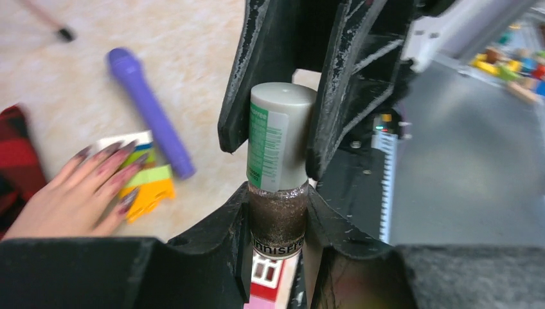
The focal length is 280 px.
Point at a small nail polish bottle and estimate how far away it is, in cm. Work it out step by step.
Location: (277, 225)
Edges: (274, 259), (283, 83)
Apparent span = √((283 − 274)² + (259 − 83)²) = 176 px
True span ≈ 6.9 cm
Depth = focal length × true span / apparent span = 280 × 6.9 / 176 = 11.0 cm
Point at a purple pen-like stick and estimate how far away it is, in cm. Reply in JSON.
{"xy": [151, 112], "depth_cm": 40.2}
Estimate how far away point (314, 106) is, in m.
0.085
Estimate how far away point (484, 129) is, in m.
0.618
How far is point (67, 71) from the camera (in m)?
0.435
